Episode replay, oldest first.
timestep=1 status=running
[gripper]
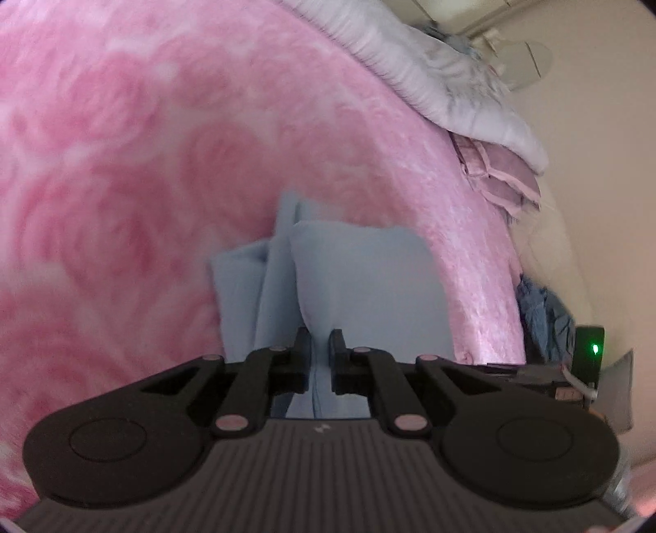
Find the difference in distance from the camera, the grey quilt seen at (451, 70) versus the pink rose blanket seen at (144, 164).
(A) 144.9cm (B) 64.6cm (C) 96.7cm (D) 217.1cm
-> (B)
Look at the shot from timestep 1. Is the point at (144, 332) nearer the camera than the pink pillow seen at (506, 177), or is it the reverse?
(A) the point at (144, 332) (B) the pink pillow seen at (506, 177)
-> (A)
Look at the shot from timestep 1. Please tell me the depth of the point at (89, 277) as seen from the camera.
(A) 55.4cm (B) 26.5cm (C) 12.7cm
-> (C)
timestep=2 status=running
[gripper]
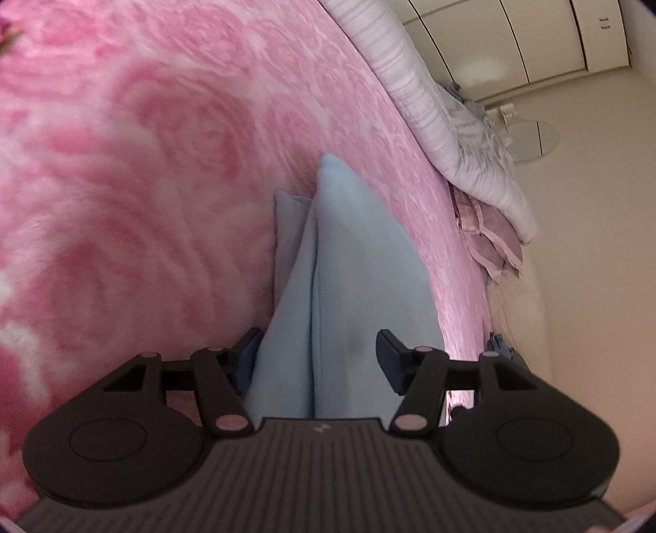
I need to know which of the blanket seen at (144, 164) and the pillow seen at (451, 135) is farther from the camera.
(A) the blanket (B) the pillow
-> (B)
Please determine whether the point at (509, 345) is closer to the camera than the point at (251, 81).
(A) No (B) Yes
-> (A)
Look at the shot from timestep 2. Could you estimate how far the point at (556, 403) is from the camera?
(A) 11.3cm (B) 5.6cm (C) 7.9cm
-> (B)
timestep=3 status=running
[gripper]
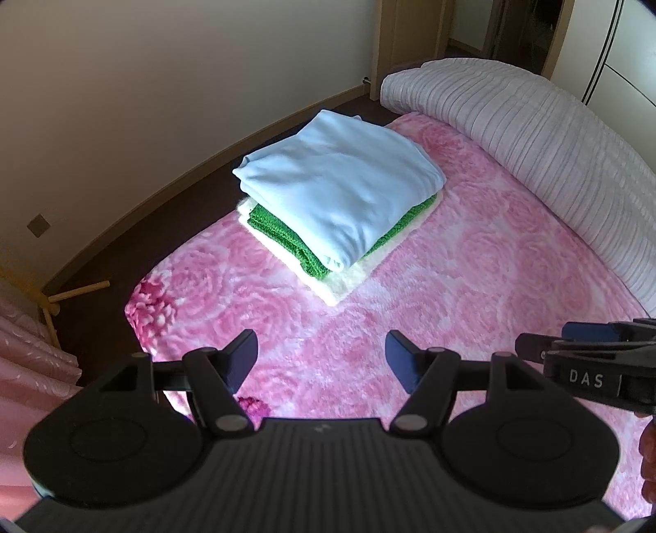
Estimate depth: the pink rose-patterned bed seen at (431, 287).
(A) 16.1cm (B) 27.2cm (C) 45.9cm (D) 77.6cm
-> (C)
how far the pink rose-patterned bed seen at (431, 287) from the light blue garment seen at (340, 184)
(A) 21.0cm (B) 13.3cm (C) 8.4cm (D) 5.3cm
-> (A)
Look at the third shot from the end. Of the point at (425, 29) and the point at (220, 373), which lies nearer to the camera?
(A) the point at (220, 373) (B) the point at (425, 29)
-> (A)
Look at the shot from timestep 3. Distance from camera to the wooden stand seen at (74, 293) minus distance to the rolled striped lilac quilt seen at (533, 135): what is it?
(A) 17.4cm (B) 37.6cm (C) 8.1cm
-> (B)
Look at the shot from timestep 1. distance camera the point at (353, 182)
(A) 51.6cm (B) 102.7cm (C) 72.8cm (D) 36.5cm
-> (D)
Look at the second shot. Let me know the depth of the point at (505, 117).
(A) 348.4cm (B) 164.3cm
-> (B)
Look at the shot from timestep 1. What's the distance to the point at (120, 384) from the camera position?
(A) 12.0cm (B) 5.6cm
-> (A)
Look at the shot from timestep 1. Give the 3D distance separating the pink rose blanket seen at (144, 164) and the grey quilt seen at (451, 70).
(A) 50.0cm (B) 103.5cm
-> (B)
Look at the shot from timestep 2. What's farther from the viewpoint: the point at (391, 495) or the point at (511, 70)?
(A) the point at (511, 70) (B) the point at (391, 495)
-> (A)
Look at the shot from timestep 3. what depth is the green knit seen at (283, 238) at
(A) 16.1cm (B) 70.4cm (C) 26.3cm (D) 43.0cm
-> (D)
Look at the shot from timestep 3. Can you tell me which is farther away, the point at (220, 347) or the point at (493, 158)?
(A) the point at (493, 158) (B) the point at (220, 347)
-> (A)
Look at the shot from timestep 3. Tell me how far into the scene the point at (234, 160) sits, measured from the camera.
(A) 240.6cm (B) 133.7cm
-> (B)
